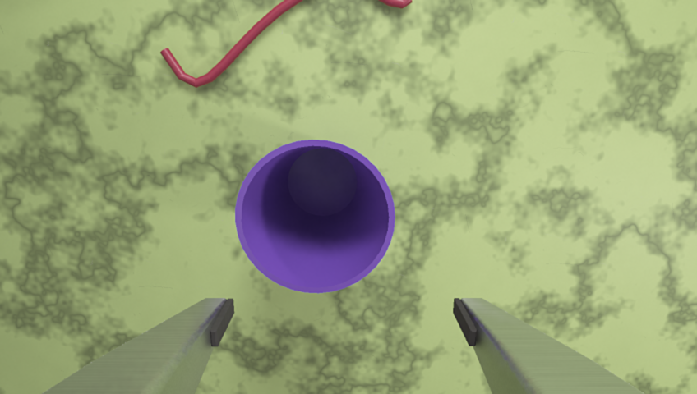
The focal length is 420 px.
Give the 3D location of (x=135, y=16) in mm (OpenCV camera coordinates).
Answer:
(-137, -116, 272)

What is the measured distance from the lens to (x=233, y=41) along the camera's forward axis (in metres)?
0.28

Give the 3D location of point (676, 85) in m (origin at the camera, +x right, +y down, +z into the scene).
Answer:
(0.224, -0.076, 0.290)

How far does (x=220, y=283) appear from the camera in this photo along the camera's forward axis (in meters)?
0.32

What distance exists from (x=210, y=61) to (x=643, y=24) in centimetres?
28.6

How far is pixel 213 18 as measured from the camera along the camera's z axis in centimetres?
27.3

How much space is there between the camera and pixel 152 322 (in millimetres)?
320

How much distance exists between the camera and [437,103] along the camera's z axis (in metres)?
0.29

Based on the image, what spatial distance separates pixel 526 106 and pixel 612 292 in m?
0.16

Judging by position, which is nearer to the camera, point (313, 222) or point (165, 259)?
point (313, 222)

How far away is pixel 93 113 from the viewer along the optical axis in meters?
0.28

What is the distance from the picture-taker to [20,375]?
1.076ft

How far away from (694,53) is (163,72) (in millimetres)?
355

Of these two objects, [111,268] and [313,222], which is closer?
[313,222]

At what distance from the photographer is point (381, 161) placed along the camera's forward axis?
29.7 cm

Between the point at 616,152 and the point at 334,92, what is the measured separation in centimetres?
20.2

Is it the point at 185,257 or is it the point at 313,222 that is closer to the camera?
the point at 313,222
